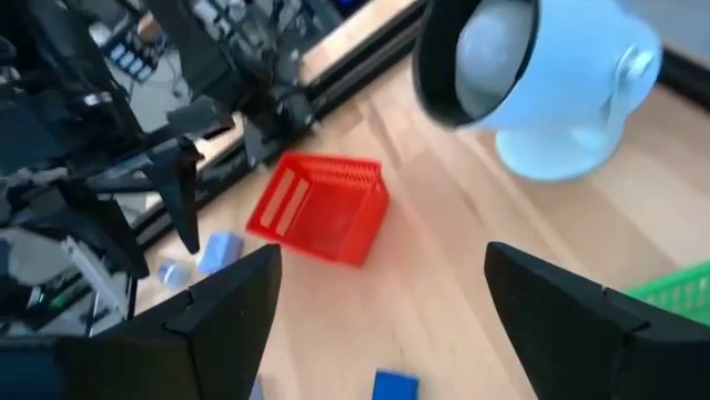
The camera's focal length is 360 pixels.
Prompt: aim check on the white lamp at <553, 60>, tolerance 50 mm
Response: No

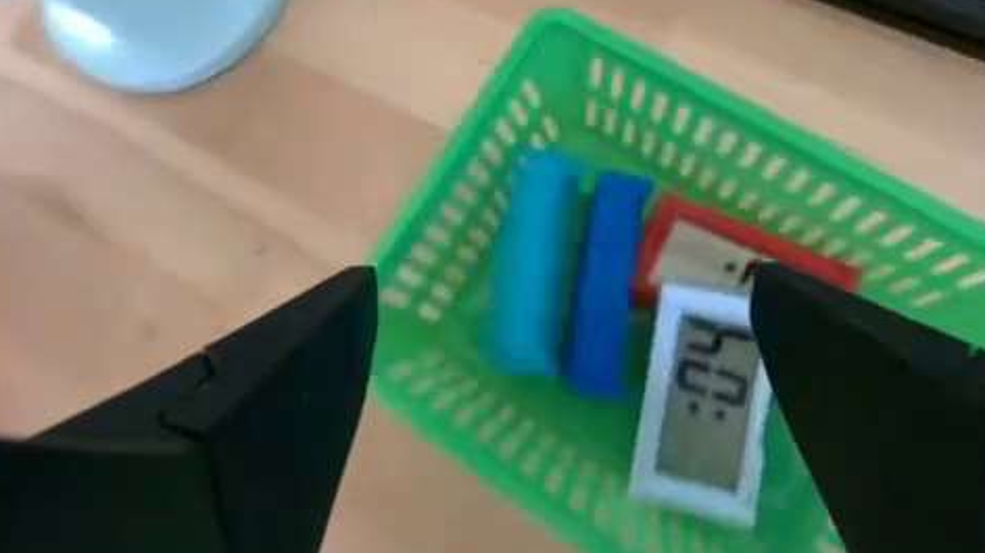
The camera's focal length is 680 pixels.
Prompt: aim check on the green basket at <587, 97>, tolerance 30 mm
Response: Yes

